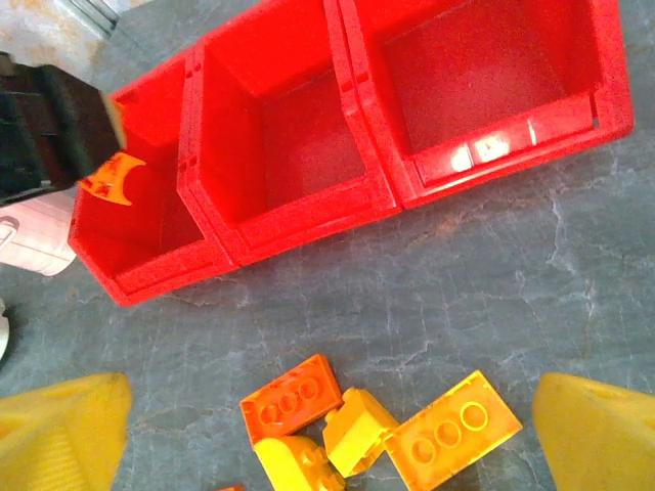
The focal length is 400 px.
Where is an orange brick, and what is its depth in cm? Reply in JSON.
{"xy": [290, 399], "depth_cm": 24.9}
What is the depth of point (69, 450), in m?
0.07
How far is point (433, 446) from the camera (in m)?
0.20
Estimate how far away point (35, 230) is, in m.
0.39
